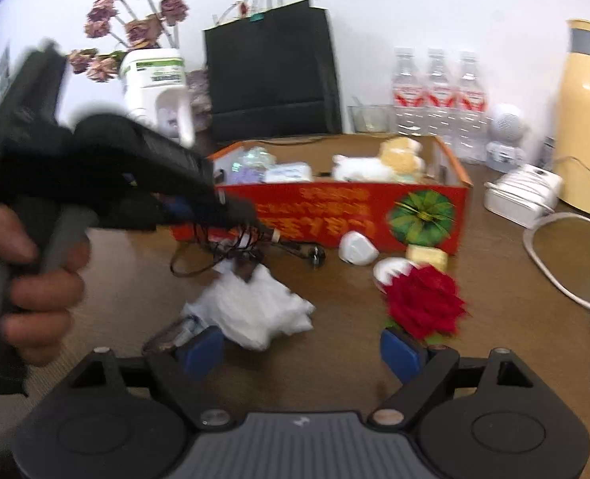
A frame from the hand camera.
[request] Where along the depth axis is the black paper bag at (270, 66), counting from the camera?
A: 85.5 centimeters B: 48.2 centimeters
[reply] B: 48.2 centimeters
[request] Report the point-to-point distance between the red cardboard box at (342, 213) and the crumpled white tissue at (254, 312).
A: 23.4 centimeters B: 12.0 centimeters
[reply] B: 12.0 centimeters
[request] Between the brown wooden table at (500, 292) and the red artificial rose at (425, 304), what's closest to the camera?
A: the red artificial rose B: the brown wooden table
[reply] A: the red artificial rose
